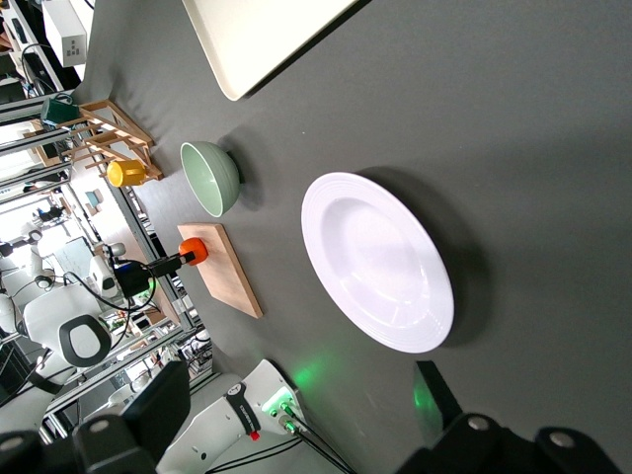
pixel (338, 434) camera distance (centimeters): 85.4
Euclidean pixel (217, 426)–pixel (381, 31) (centimeters): 88.1
camera depth of pixel (491, 202) (centimeters): 30.6
pixel (217, 426) distance to camera (centimeters): 88.3
more distant of pixel (519, 35) / pixel (381, 31): pixel (381, 31)
estimated 3D distance, pixel (210, 270) to pixel (491, 202) (centimeters): 83.5
less depth (pixel (210, 270) vs pixel (386, 220)): pixel (386, 220)
dist pixel (338, 434) to pixel (386, 220) (centimeters): 64.9
